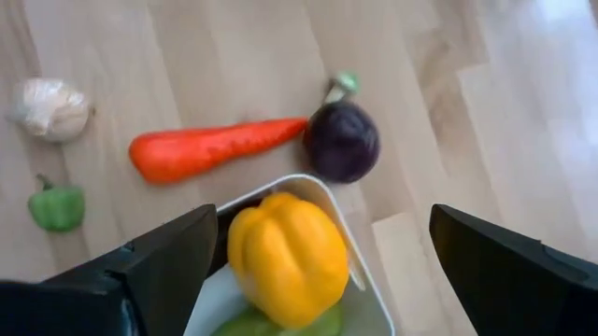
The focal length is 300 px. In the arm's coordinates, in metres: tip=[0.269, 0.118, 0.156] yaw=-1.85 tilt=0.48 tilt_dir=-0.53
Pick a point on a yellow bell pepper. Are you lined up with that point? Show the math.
Yellow bell pepper: pixel (287, 259)
Where the gripper would land: (299, 211)
Gap right in the picture ≈ -0.009 m
Gap up in the picture ≈ -0.027 m
Picture right, in the arm's axes = (cos(yaw), sin(yaw)) = (cos(-1.85), sin(-1.85)) = (-0.276, -0.961)
Picture up, in the arm's axes = (-sin(yaw), cos(yaw)) = (0.961, -0.276)
Move = gap right × picture right + gap up × picture up = -0.009 × (-0.276, -0.961) + (-0.027) × (0.961, -0.276) = (-0.023, 0.016) m
New position = tip + move = (0.269, 0.118) + (-0.023, 0.016) = (0.246, 0.134) m
Length of the move = √((-0.023)² + 0.016²) = 0.028 m
Lined up (within 0.02 m)? 0.028 ≥ 0.02, so no
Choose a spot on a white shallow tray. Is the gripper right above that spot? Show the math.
White shallow tray: pixel (363, 308)
Where the gripper would land: (299, 211)
Gap right in the picture ≈ 0.054 m
Gap up in the picture ≈ -0.074 m
Picture right, in the arm's axes = (cos(yaw), sin(yaw)) = (cos(-1.85), sin(-1.85)) = (-0.276, -0.961)
Picture up, in the arm's axes = (-sin(yaw), cos(yaw)) = (0.961, -0.276)
Move = gap right × picture right + gap up × picture up = 0.054 × (-0.276, -0.961) + (-0.074) × (0.961, -0.276) = (-0.086, -0.031) m
New position = tip + move = (0.269, 0.118) + (-0.086, -0.031) = (0.183, 0.087) m
Length of the move = √((-0.086)² + (-0.031)²) = 0.091 m
Lined up (within 0.02 m)? 0.091 ≥ 0.02, so no
